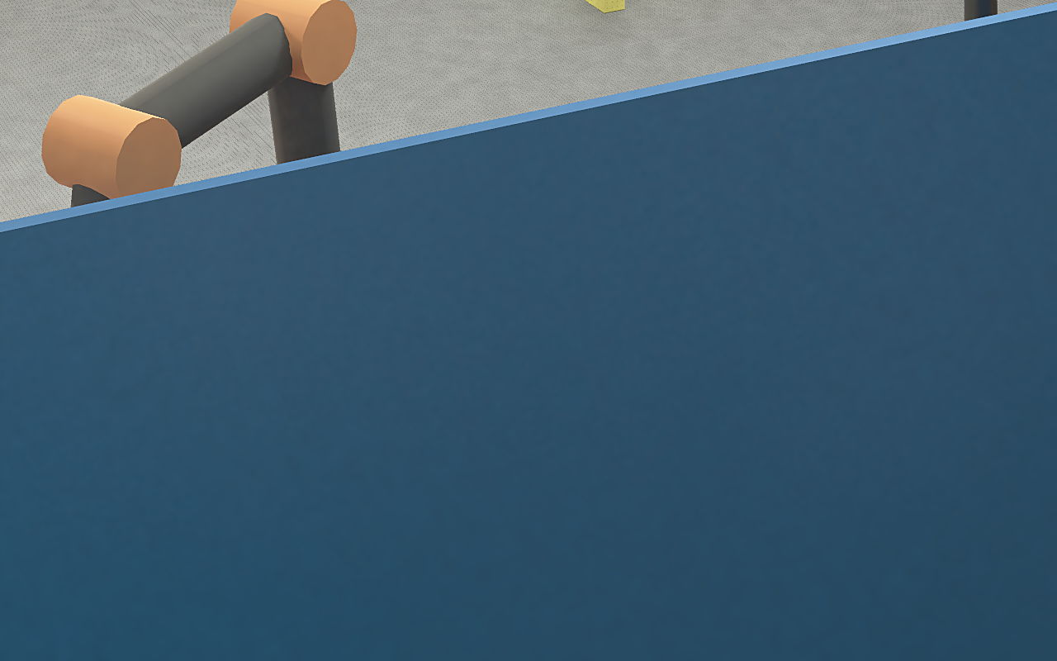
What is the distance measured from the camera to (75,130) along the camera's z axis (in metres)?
2.334

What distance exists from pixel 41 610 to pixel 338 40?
73.9 cm

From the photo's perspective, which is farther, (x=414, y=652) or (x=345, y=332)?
(x=414, y=652)

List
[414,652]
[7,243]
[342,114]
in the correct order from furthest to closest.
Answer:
[342,114] → [414,652] → [7,243]

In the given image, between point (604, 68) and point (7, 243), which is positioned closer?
point (7, 243)

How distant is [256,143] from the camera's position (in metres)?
5.232

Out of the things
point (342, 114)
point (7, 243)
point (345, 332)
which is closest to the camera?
point (7, 243)

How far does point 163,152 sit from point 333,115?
1.016ft

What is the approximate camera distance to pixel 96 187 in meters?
2.334

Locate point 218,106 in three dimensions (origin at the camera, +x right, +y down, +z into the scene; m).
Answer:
(-0.336, -0.242, 2.434)

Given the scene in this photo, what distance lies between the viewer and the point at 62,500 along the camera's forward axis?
7.164 ft

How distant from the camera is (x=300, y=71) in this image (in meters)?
2.525

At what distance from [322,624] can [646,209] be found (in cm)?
56.0

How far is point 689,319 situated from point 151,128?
611 mm

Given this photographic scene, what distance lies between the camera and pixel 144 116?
2327 mm

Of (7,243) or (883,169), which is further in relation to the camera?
(883,169)

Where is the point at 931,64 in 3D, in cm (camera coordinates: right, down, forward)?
(43.9, -29.0, 244.7)

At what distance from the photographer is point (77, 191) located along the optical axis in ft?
7.729

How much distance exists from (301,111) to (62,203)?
249.5 centimetres

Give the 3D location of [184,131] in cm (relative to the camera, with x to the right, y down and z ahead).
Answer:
(-36.7, -21.2, 239.9)

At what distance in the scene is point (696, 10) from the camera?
19.565 feet

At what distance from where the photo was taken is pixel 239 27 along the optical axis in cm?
251.8

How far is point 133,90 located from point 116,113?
324.8cm
